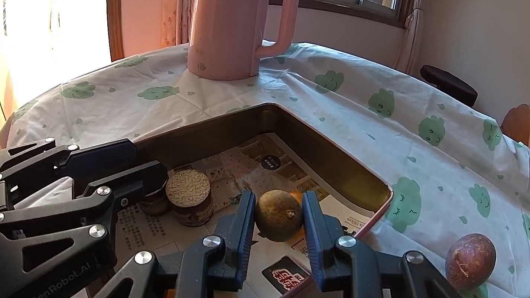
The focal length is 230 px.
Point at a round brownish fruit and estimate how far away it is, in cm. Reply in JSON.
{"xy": [278, 215], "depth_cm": 10.6}
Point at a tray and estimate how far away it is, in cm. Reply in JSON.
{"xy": [348, 176], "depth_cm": 18.1}
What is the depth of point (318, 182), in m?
0.206
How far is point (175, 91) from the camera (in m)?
0.324
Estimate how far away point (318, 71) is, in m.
0.380
